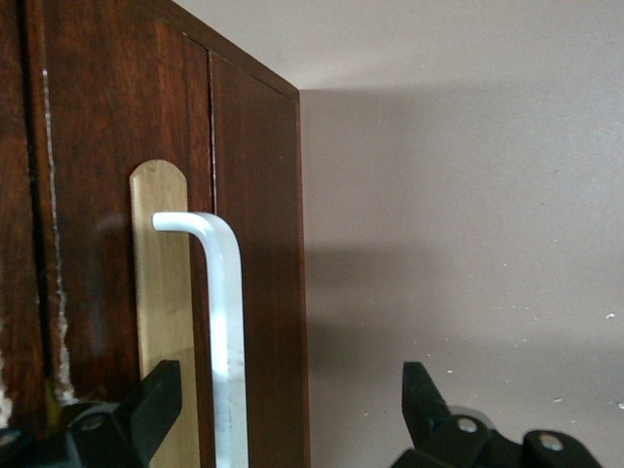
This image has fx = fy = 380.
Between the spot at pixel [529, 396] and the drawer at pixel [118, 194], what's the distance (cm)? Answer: Estimated: 26.2 cm.
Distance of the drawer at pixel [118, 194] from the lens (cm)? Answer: Looks like 13.8 cm.
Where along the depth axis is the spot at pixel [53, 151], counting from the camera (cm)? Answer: Maybe 11.7 cm.
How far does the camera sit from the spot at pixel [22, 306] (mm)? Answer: About 109 mm.
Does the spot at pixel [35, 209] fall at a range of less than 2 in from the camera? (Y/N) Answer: N
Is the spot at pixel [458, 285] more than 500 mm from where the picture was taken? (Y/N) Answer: N
